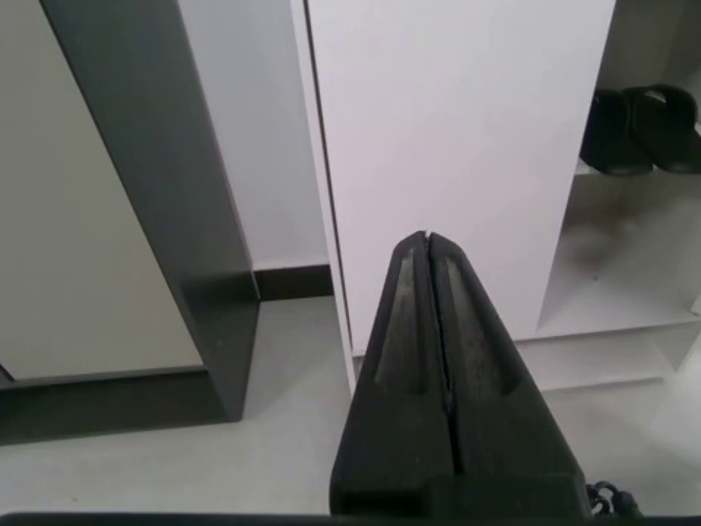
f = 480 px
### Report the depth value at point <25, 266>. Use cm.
55.2

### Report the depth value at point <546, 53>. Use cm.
41.7

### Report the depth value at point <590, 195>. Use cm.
84.1

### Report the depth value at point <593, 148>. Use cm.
57.1

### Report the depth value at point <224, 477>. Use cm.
70.6

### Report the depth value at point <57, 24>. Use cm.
40.3

